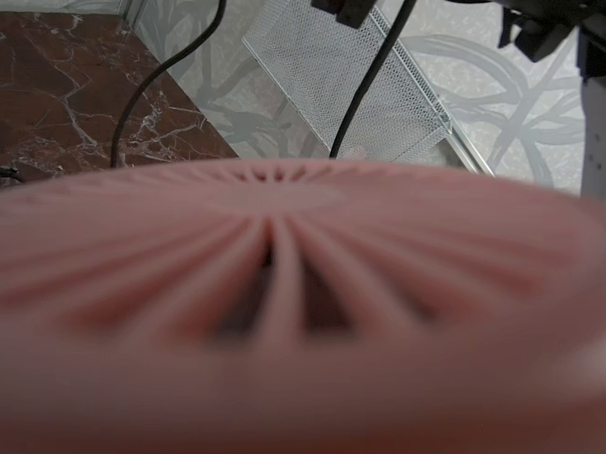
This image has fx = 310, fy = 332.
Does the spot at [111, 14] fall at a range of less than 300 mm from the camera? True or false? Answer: false
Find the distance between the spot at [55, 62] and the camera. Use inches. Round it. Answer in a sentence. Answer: The camera is separated from the spot at [55, 62] by 19 in.
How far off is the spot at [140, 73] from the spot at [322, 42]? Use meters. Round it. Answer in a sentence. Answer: The vector from the spot at [322, 42] to the spot at [140, 73] has a length of 0.36 m.
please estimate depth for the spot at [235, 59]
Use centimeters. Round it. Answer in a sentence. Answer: The spot at [235, 59] appears at a camera distance of 68 cm.
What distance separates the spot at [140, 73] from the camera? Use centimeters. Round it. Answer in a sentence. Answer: Measured from the camera, the spot at [140, 73] is 62 cm away.
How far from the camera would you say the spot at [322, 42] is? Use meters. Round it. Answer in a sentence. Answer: Measured from the camera, the spot at [322, 42] is 0.61 m away.
